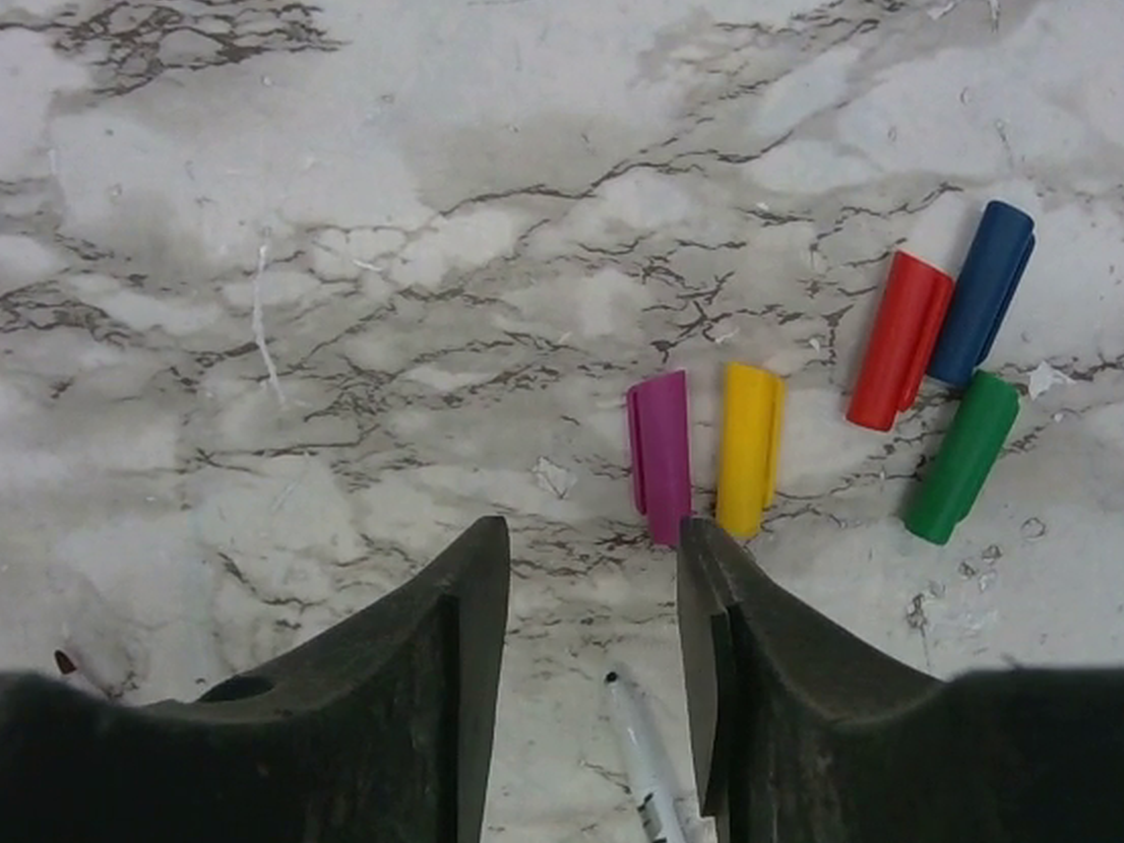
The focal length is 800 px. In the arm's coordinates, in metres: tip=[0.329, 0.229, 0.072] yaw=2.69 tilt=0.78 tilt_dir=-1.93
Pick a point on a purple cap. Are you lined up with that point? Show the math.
Purple cap: at (659, 451)
Where the gripper would land if it went straight down: (617, 484)
Gap right in the picture ~ 0.010 m
Gap up in the picture ~ 0.008 m
Picture right, in the arm's axes = (cos(yaw), sin(yaw)) = (cos(2.69), sin(2.69)) = (-0.900, 0.436)
Picture up, in the arm's axes = (-sin(yaw), cos(yaw)) = (-0.436, -0.900)
Move = gap right * picture right + gap up * picture up = 0.010 * (-0.900, 0.436) + 0.008 * (-0.436, -0.900) = (-0.012, -0.003) m
Goal = tip + move = (0.329, 0.229) + (-0.012, -0.003) = (0.317, 0.226) m
Distance to move = sqrt((-0.012)**2 + (-0.003)**2) = 0.012 m
Lined up (within 0.02 m)? 0.012 < 0.02, so yes
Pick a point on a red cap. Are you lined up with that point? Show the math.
Red cap: at (901, 340)
Where the gripper would land if it went straight down: (617, 484)
Gap right in the picture ~ 0.066 m
Gap up in the picture ~ 0.035 m
Picture right, in the arm's axes = (cos(yaw), sin(yaw)) = (cos(2.69), sin(2.69)) = (-0.900, 0.436)
Picture up, in the arm's axes = (-sin(yaw), cos(yaw)) = (-0.436, -0.900)
Move = gap right * picture right + gap up * picture up = 0.066 * (-0.900, 0.436) + 0.035 * (-0.436, -0.900) = (-0.075, -0.003) m
Goal = tip + move = (0.329, 0.229) + (-0.075, -0.003) = (0.254, 0.226) m
Distance to move = sqrt((-0.075)**2 + (-0.003)**2) = 0.075 m
Lined up (within 0.02 m)? 0.075 >= 0.02, so no
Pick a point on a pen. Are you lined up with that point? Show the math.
Pen: at (657, 797)
Where the gripper would land if it went straight down: (617, 484)
Gap right in the picture ~ 0.010 m
Gap up in the picture ~ -0.086 m
Picture right, in the arm's axes = (cos(yaw), sin(yaw)) = (cos(2.69), sin(2.69)) = (-0.900, 0.436)
Picture up, in the arm's axes = (-sin(yaw), cos(yaw)) = (-0.436, -0.900)
Move = gap right * picture right + gap up * picture up = 0.010 * (-0.900, 0.436) + (-0.086) * (-0.436, -0.900) = (0.028, 0.082) m
Goal = tip + move = (0.329, 0.229) + (0.028, 0.082) = (0.357, 0.311) m
Distance to move = sqrt(0.028**2 + 0.082**2) = 0.087 m
Lined up (within 0.02 m)? 0.087 >= 0.02, so no
